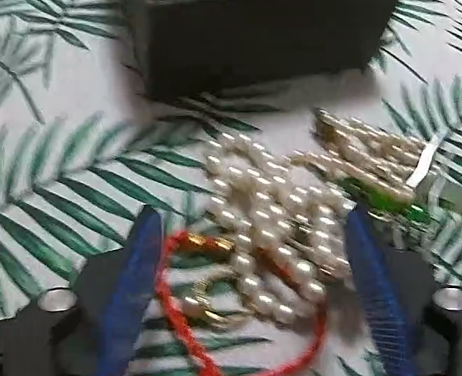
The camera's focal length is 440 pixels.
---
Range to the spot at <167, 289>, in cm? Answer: Its depth is about 15.4 cm.
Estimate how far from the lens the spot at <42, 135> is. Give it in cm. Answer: Close to 18.4 cm.
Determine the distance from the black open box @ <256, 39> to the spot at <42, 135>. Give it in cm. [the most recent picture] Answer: About 10.5 cm, straight-line.
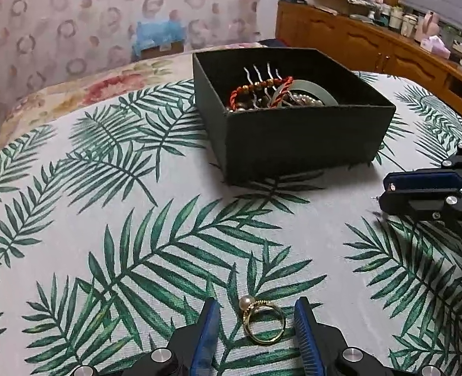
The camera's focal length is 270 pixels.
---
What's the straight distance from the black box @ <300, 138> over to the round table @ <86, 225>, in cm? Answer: Looks like 15.3 cm.
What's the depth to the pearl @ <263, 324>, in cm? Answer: 11.7 cm or so.
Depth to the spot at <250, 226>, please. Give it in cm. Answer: Close to 15.9 cm.
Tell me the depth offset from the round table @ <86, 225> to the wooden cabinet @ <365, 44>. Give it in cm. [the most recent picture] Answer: About 111.2 cm further away.
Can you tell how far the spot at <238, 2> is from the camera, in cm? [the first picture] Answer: It's 16.4 cm away.
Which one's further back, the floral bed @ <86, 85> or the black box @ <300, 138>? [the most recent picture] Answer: The floral bed, by depth.
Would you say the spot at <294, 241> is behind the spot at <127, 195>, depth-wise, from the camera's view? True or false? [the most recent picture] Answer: false
